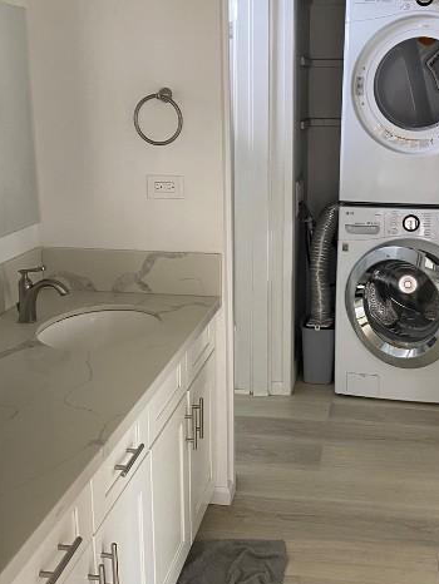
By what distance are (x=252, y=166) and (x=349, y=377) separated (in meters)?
1.20

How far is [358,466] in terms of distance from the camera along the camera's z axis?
10.8 feet

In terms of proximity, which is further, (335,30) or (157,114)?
(335,30)

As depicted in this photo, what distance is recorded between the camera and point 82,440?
1.67 meters

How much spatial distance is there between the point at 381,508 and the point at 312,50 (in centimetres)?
255

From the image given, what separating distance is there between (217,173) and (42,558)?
1.61m

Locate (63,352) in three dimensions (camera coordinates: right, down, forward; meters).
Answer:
(-0.44, 0.17, 2.20)

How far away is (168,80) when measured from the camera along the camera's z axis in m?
2.66

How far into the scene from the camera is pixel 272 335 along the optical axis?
3926 mm

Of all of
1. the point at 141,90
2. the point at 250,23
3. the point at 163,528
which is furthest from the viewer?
the point at 250,23

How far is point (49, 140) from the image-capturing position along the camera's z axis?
282 centimetres

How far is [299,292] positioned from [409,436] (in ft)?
3.56

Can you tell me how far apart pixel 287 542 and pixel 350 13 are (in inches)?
93.2

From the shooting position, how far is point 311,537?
109 inches

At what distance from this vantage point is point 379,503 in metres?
2.99

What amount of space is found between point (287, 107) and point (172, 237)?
1156 millimetres

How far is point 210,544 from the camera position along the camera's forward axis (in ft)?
8.95

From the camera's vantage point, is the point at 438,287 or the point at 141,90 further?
the point at 438,287

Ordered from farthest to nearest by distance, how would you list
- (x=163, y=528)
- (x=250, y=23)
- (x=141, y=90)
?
(x=250, y=23)
(x=141, y=90)
(x=163, y=528)

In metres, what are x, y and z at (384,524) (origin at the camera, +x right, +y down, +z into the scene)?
(0.62, 0.87, 2.85)

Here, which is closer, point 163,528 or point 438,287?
point 163,528

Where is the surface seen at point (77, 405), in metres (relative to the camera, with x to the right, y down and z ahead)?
(-0.34, 0.27, 1.85)

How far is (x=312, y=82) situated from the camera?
429cm
